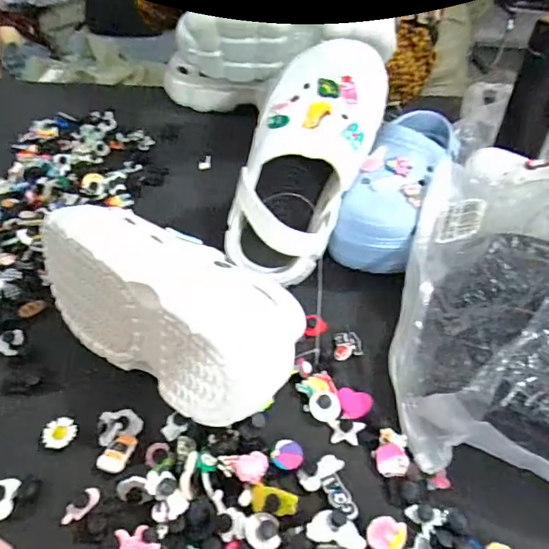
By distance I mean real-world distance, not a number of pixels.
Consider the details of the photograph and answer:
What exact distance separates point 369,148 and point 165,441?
338mm

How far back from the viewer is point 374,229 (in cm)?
47.6

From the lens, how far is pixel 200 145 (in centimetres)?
73.3

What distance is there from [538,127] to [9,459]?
684 millimetres

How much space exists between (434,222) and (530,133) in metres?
0.264

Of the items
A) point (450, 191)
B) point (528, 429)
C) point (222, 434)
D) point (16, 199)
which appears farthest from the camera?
point (16, 199)

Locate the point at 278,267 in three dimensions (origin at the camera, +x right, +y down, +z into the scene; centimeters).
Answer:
(0.4, -0.6, 46.1)

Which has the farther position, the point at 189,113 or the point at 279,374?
the point at 189,113

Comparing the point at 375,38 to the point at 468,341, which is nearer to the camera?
the point at 468,341

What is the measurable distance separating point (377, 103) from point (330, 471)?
1.114 feet

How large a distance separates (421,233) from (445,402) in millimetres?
176

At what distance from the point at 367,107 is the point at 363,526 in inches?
13.84

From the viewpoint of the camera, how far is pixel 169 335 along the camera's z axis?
0.344 m

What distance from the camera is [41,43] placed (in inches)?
95.96

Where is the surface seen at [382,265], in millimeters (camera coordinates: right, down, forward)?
(110, -9, 494)

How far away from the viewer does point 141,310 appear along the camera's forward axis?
0.364m

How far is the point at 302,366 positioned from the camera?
1.368ft

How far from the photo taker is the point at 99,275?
372 mm

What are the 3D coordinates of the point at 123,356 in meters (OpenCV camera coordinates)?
(-0.124, 0.068, 0.397)

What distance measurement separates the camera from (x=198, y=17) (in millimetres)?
589

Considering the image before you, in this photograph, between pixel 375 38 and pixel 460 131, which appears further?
pixel 460 131

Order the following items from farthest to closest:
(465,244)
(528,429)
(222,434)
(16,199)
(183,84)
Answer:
(183,84) > (16,199) > (465,244) > (222,434) > (528,429)

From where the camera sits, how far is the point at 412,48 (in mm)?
791
